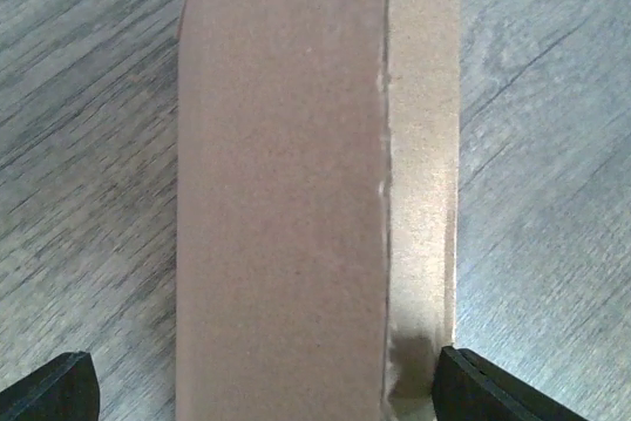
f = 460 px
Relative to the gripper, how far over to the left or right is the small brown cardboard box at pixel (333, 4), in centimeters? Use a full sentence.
In the left-right direction, the small brown cardboard box at pixel (333, 4) is displaced from the claw by 1.3 cm to the right.

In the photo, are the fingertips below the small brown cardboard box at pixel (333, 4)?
Yes.

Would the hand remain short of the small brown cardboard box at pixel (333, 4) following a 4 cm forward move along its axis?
no

